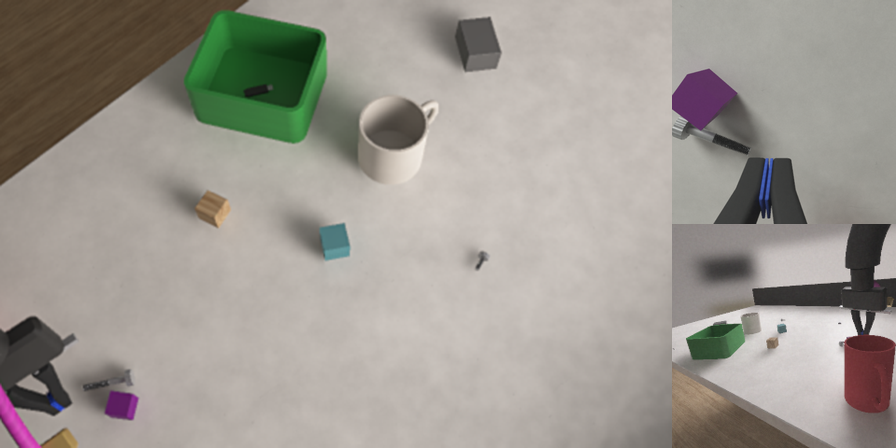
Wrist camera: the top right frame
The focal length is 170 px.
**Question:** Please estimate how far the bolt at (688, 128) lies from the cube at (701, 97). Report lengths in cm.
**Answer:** 3.8 cm

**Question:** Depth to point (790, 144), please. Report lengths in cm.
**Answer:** 14.0 cm

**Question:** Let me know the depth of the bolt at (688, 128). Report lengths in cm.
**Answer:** 12.6 cm

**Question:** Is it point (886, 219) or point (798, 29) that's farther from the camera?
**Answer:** point (886, 219)

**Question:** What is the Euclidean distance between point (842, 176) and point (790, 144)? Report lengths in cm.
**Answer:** 5.8 cm

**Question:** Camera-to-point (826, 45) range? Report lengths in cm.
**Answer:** 11.0 cm

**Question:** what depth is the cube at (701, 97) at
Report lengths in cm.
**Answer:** 10.2 cm

